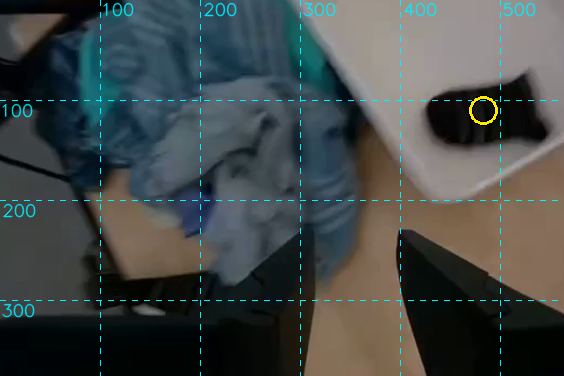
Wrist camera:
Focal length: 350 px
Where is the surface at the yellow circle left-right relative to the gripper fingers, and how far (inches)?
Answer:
right 6.9 inches
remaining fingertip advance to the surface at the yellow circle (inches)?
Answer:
~12.5 inches
